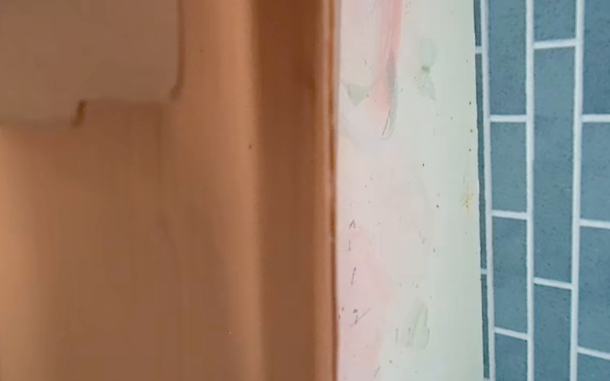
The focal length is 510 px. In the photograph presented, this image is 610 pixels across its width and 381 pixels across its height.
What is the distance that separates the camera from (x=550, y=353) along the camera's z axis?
54.4 centimetres

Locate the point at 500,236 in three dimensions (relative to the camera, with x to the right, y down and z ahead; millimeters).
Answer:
(206, 44, 542)

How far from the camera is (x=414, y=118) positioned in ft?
1.315

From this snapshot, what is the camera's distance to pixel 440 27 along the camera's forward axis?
1.417ft

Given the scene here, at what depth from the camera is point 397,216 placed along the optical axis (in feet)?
1.270

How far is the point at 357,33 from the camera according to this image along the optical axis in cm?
32.2

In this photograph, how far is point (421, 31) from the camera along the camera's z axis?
0.401 meters

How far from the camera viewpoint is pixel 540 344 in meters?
0.549

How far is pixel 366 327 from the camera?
35.7 centimetres

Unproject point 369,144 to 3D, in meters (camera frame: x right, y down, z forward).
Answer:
(0.044, -0.029, 0.346)

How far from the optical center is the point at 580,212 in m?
0.491

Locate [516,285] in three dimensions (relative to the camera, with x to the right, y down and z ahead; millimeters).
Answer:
(224, 93, 547)
